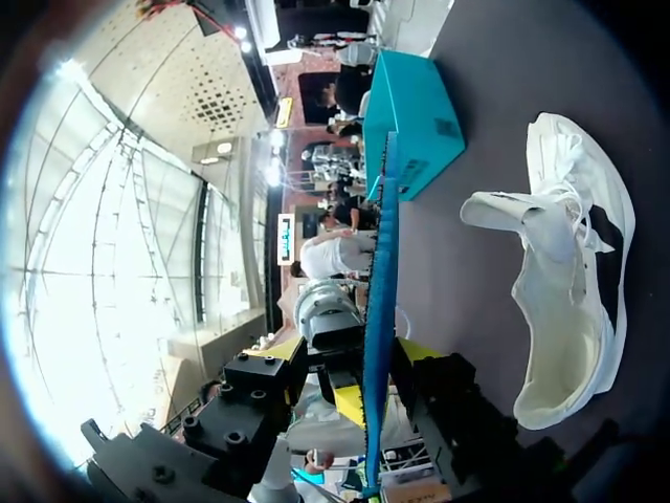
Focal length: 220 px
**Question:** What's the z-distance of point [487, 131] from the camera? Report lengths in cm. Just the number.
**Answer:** 27.1

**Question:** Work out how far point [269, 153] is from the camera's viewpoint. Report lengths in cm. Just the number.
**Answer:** 575.5

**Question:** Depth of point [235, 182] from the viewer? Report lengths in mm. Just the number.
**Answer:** 5588

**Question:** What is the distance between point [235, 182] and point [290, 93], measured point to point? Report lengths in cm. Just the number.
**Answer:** 305.0

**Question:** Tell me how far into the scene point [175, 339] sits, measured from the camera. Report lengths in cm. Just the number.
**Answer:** 401.4

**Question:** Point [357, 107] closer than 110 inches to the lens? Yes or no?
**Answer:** Yes

